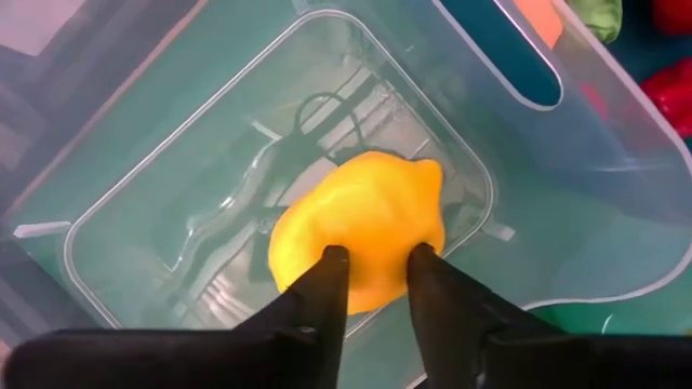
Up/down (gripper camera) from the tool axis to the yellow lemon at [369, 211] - Up.
